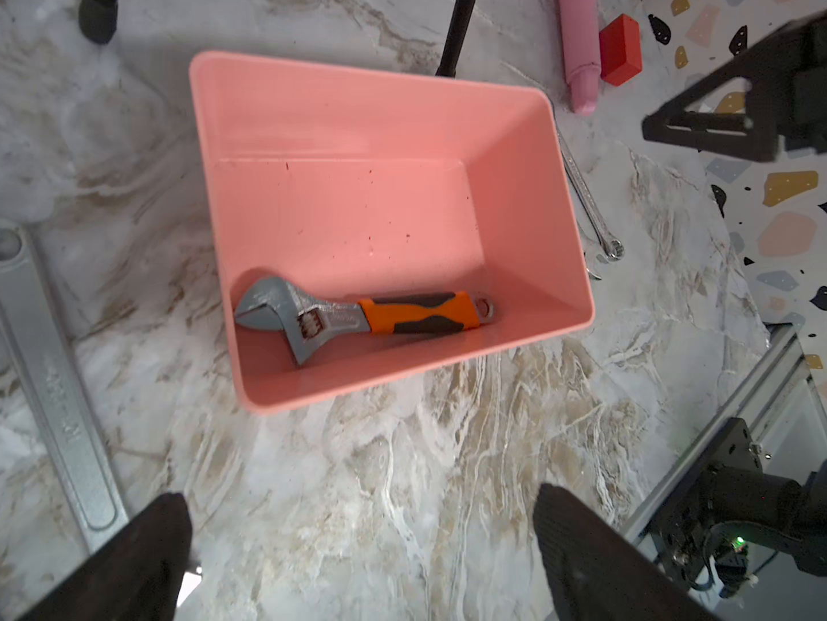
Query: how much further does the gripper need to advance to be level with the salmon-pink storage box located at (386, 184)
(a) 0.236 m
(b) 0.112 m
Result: a
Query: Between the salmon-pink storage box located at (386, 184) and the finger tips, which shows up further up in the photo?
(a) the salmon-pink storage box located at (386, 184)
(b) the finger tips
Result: a
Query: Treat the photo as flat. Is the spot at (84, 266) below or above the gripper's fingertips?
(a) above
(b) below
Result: a
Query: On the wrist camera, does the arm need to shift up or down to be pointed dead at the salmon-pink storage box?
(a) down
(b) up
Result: b
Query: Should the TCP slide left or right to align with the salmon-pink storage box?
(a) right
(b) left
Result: a
